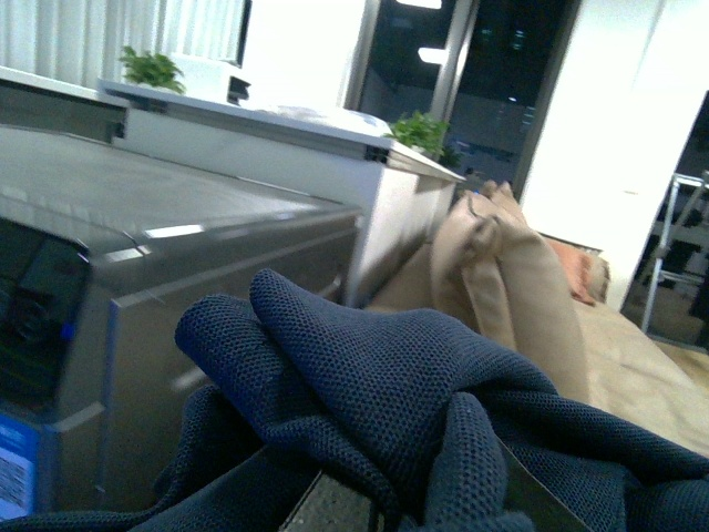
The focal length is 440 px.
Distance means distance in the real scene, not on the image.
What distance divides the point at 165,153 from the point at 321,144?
1.046ft

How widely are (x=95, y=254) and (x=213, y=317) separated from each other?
0.624 ft

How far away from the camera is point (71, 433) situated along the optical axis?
0.809ft

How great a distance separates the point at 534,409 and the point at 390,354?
45 millimetres

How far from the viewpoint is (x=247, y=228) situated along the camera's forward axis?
14.99 inches

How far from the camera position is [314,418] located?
0.071m

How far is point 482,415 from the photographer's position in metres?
0.072

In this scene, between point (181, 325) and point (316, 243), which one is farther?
point (316, 243)

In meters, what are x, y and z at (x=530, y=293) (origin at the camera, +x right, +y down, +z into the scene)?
(0.202, 0.025, 0.508)

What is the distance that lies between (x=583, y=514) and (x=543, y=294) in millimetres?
454

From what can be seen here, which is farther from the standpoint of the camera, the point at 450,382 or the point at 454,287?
the point at 454,287

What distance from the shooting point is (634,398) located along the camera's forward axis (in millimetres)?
1160

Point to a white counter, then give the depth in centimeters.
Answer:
[278,137], 78.0 centimeters

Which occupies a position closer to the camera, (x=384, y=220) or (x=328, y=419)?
(x=328, y=419)

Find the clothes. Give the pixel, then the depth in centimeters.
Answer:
(377,378), 7.2 centimeters

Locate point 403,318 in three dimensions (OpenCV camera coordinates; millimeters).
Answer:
(10, 10, 89)

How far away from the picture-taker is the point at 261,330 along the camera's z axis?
0.085 m

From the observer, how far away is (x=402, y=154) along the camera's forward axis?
0.814 meters

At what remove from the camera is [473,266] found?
0.501 m
